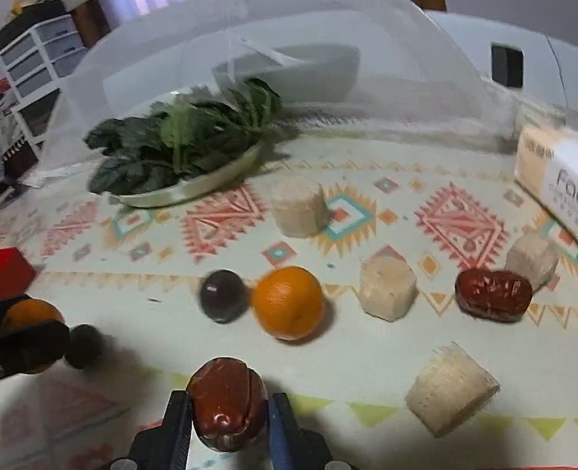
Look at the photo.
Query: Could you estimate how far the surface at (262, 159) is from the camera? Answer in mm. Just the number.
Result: 347
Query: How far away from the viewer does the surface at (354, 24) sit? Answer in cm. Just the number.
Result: 35.1
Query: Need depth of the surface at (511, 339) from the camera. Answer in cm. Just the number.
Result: 15.4
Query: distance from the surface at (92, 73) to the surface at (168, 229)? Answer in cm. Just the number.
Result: 37.5
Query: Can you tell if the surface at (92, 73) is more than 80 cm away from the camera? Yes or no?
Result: no
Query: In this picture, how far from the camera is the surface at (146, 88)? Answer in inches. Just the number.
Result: 19.0
